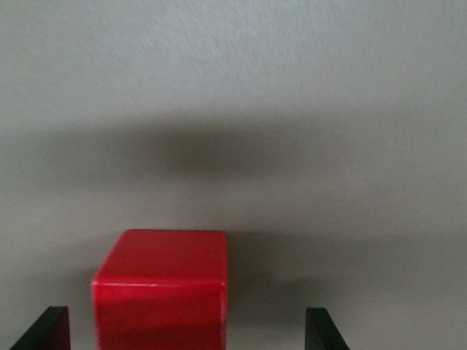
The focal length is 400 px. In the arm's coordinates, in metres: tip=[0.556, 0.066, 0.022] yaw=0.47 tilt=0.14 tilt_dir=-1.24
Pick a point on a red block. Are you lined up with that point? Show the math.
Red block: at (159, 323)
Going straight down, the gripper lands at: (188, 316)
Error right in the picture ≈ -0.008 m
Error up in the picture ≈ 0.008 m
Picture right, in the arm's axes = (cos(yaw), sin(yaw)) = (cos(0.47), sin(0.47)) = (0.892, 0.453)
Picture up, in the arm's axes = (-sin(yaw), cos(yaw)) = (-0.453, 0.892)
Move = error right × picture right + error up × picture up = -0.008 × (0.892, 0.453) + 0.008 × (-0.453, 0.892) = (-0.011, 0.004) m
Target = tip + move = (0.556, 0.066) + (-0.011, 0.004) = (0.545, 0.070) m
Distance to move = √((-0.011)² + 0.004²) = 0.012 m
Lined up (within 0.02 m)? 0.012 < 0.02, so yes
